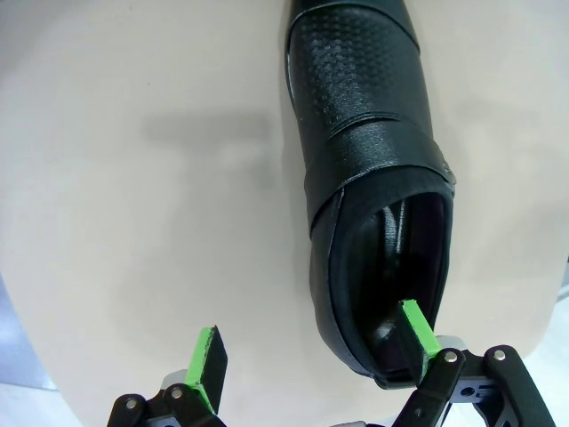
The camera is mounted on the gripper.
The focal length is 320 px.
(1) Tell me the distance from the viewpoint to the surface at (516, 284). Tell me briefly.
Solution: Roughly 28.3cm from the viewpoint.
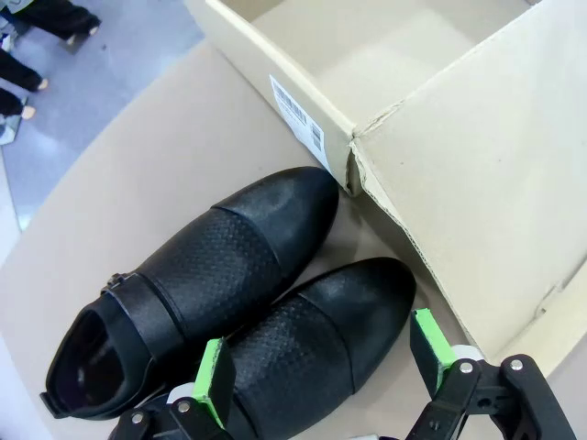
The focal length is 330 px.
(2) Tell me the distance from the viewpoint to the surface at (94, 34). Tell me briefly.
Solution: Roughly 142.7cm from the viewpoint.
